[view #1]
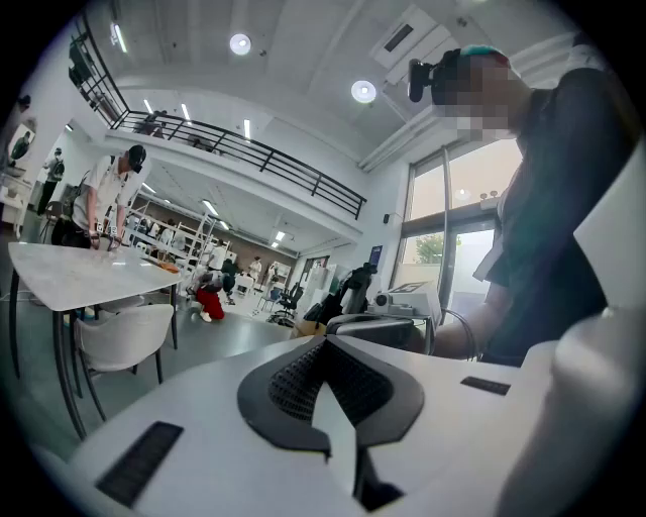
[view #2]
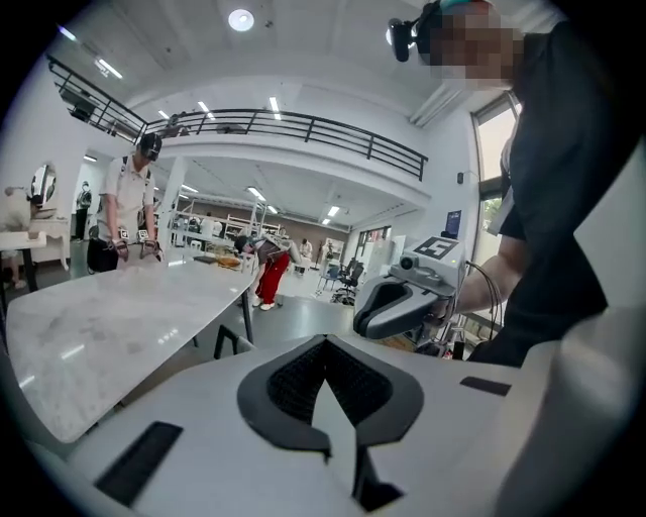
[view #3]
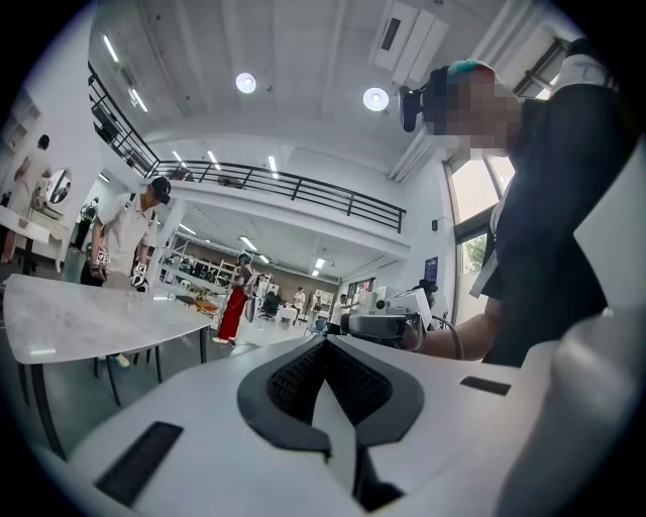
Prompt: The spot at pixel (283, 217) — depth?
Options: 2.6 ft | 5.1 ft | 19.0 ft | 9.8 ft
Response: 9.8 ft

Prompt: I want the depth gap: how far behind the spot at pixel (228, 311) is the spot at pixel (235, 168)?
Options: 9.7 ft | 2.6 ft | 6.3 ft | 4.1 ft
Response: 4.1 ft

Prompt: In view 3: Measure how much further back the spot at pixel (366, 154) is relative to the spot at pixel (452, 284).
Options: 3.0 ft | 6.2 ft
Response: 6.2 ft

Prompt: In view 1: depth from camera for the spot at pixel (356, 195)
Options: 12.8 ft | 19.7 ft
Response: 12.8 ft

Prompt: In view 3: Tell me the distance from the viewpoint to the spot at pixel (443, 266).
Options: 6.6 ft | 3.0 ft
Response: 6.6 ft

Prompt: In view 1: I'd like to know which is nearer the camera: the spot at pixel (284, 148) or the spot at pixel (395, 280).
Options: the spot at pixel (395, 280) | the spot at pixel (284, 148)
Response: the spot at pixel (395, 280)

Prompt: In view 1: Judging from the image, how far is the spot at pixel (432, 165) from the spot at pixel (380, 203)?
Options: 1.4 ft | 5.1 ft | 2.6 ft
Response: 5.1 ft

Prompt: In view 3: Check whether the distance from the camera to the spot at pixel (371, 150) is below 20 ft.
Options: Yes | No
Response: Yes

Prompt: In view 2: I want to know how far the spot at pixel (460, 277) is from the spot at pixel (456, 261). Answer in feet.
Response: 0.1 ft

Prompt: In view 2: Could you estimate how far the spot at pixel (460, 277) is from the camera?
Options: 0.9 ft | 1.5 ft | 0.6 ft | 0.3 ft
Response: 0.6 ft

